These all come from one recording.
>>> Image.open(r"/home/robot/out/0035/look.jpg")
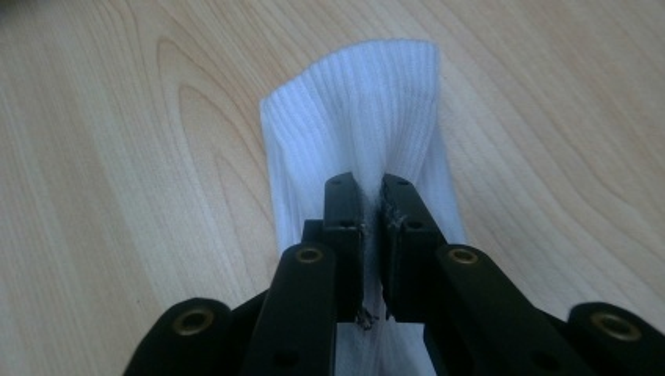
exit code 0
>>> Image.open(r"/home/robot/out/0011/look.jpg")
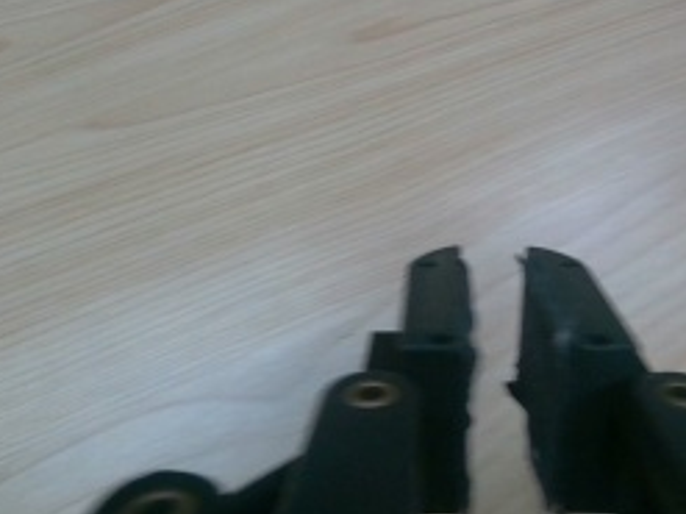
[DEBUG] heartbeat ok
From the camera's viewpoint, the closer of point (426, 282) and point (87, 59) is point (426, 282).
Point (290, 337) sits 161 mm from the camera.
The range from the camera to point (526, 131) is 186 mm.
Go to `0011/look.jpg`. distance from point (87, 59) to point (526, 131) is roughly 150 mm
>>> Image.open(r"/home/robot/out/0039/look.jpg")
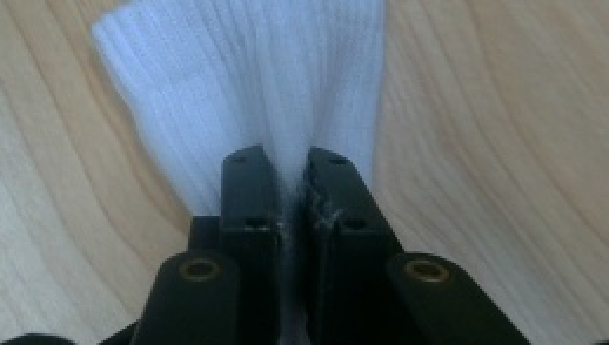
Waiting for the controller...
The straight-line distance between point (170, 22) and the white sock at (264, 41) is 19 mm.
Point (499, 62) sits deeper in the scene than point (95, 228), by 27 mm.
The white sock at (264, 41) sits 102 mm from the camera.
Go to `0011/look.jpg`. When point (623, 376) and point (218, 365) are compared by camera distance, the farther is point (218, 365).
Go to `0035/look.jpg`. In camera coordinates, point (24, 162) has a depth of 151 mm.
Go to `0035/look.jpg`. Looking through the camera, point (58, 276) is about 138 mm away.
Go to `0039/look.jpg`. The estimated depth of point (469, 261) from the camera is 123 mm.
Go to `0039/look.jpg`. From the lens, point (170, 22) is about 99 mm away.
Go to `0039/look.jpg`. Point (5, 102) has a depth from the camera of 109 mm.
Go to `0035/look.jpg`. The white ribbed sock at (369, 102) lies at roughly 106 mm from the camera.
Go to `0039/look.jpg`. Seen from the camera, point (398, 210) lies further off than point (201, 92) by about 23 mm.
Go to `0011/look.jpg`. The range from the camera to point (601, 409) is 75 mm.
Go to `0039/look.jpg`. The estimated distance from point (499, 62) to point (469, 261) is 51 mm.
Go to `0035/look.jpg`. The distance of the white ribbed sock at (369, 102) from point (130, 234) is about 111 mm.
